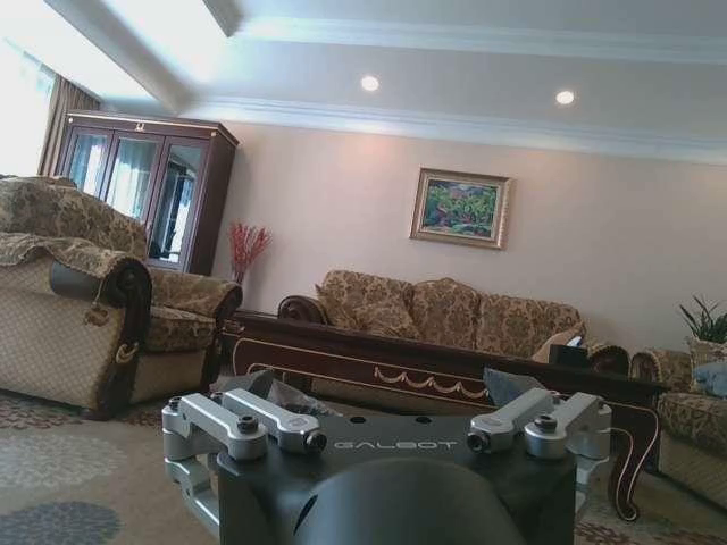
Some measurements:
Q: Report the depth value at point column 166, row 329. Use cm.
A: 202.1 cm.
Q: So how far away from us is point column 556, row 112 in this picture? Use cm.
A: 371.1 cm.
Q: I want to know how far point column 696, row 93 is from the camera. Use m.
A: 3.163 m.
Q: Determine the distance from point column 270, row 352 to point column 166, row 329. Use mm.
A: 532 mm.
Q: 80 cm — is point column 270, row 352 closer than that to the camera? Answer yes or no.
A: No.
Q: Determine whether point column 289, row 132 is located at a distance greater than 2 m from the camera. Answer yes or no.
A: Yes.
